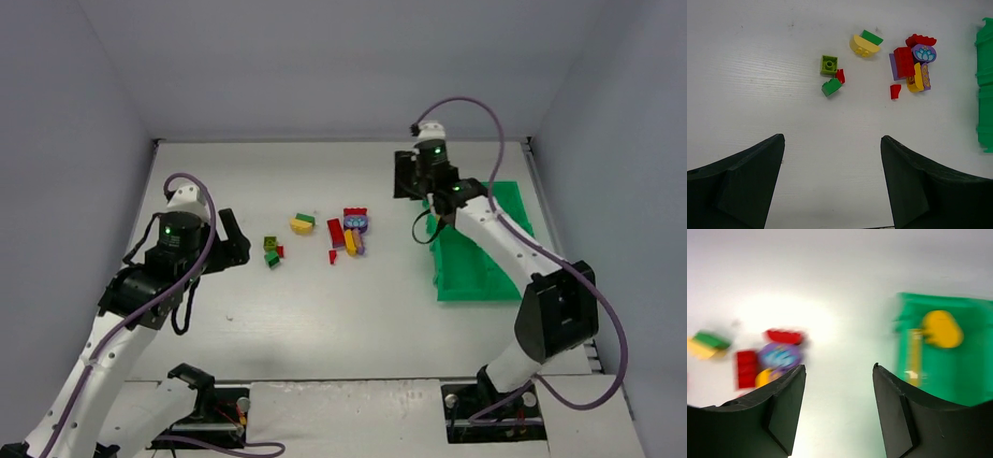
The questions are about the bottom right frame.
<question>How wide do my fingers need to spread to hold the yellow brick at (942, 328) (cm)? Leave out the unit.</question>
<answer>6.2</answer>
<question>camera to the yellow brick at (942, 328) distance pls
In cm, please. Leave out the unit.</question>
<answer>29.0</answer>
